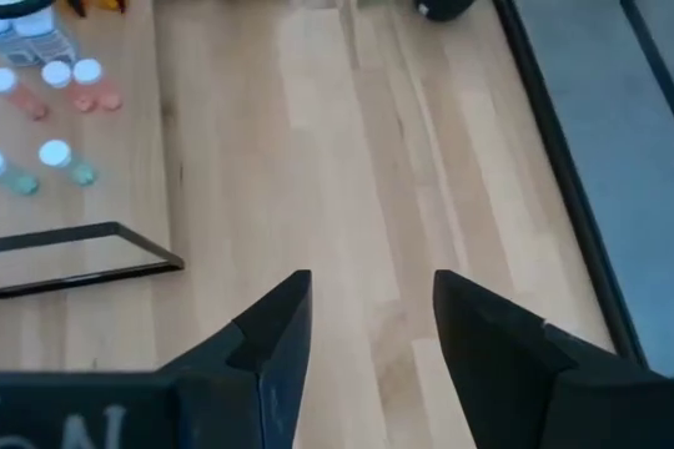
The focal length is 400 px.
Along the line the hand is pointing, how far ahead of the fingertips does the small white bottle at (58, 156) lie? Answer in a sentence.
The forward distance from the fingertips along the tool axis to the small white bottle at (58, 156) is 28.2 centimeters.

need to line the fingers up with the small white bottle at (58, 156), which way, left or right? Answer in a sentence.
With the gripper as reference, the small white bottle at (58, 156) sits to the left.

